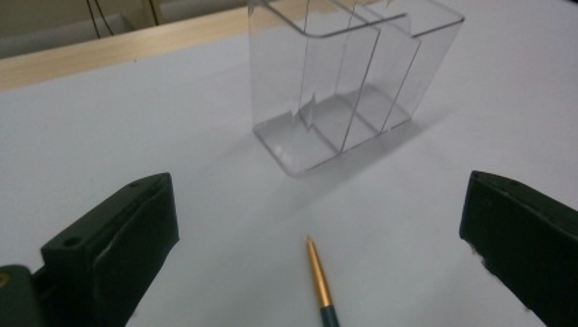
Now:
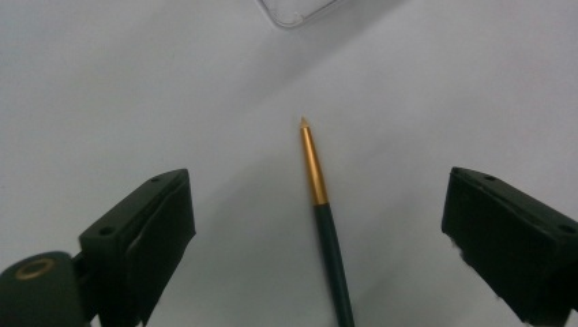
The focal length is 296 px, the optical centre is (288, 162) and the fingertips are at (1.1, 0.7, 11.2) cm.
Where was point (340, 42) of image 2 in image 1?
[334, 185]
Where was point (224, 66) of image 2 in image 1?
[247, 200]
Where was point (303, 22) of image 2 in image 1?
[307, 173]
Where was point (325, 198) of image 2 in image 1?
[329, 301]
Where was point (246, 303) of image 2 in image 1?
out of view
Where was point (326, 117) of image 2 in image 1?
[327, 237]
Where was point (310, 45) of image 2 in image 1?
[312, 187]
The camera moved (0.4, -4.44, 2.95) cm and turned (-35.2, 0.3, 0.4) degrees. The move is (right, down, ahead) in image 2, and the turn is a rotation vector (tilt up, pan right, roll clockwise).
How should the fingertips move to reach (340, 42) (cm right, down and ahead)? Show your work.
Same point in image 1: (334, 185)
Lens distortion: small
Without the rotation = (334, 185) rotated by (35.2, -0.3, -0.4) degrees = (339, -14)
Shift in y = -14 - 42 = -56 px
Pixels from centre = -14 - 162 = -176 px
Depth = (focal length × move down - pixels from centre × move ahead) / shift = (296 × (-4.44) - (-176) × 2.95) / (-56) = (-1314.24 - (-519.2)) / (-56) = -795.04 / (-56) = 14.2 cm
Right of the camera = (x - centre x) × depth / focal length = (340 - 288) × 14.2 / 296 = 2.5 cm
Down from the camera = (y - centre y) × depth / focal length = (42 - 162) × 14.2 / 296 = -5.8 cm
From the fingertips = (right, down, depth) - fingertips = (2.5, -5.8, 14.2) - (1.1, 0.7, 11.2) = (1.4, -6.5, 3.0) cm
Between the fingers? no
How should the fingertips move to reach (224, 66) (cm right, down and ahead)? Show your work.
Same point in image 1: (247, 200)
Lens distortion: small
Without the rotation = (247, 200) rotated by (35.2, -0.3, -0.4) degrees = (240, 6)
Shift in y = 6 - 66 = -60 px
Pixels from centre = 6 - 162 = -156 px
Depth = (focal length × move down - pixels from centre × move ahead) / shift = (296 × (-4.44) - (-156) × 2.95) / (-60) = (-1314.24 - (-460.2)) / (-60) = -854.04 / (-60) = 14.2 cm
Right of the camera = (x - centre x) × depth / focal length = (224 - 288) × 14.2 / 296 = -3.1 cm
Down from the camera = (y - centre y) × depth / focal length = (66 - 162) × 14.2 / 296 = -4.6 cm
From the fingertips = (right, down, depth) - fingertips = (-3.1, -4.6, 14.2) - (1.1, 0.7, 11.2) = (-4.2, -5.3, 3.0) cm
Between the fingers? no
